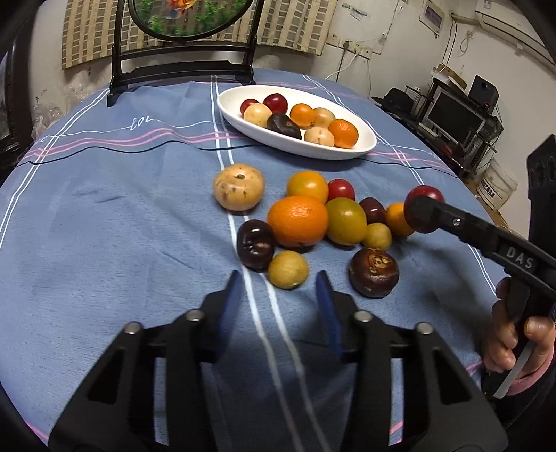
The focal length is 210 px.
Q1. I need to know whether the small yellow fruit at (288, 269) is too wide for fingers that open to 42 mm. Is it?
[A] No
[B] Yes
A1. A

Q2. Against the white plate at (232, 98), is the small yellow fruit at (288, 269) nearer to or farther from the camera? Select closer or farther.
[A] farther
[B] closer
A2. B

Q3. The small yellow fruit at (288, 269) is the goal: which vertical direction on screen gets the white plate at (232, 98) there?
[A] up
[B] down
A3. B

